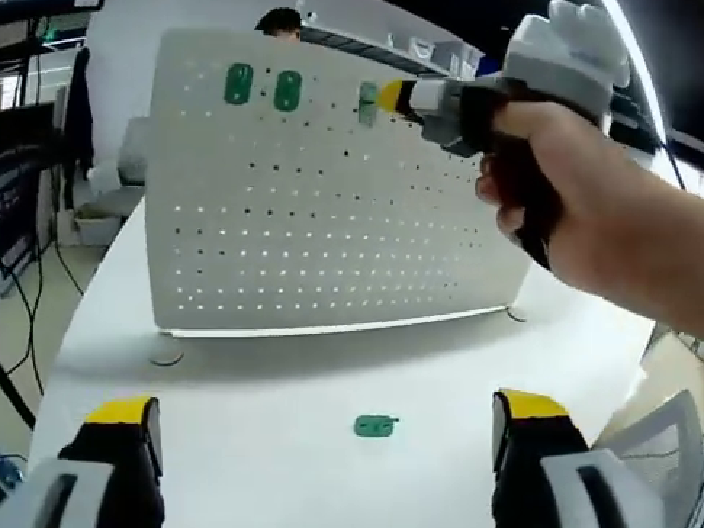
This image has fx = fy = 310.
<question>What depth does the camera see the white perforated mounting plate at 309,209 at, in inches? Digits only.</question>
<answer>13.8</answer>
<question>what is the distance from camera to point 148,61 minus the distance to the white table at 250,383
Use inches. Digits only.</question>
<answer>53.4</answer>
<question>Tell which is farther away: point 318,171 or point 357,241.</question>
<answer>point 357,241</answer>
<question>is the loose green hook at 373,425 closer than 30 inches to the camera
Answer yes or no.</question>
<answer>Yes</answer>
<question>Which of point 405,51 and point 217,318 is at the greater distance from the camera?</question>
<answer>point 405,51</answer>
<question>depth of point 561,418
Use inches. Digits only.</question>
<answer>2.9</answer>
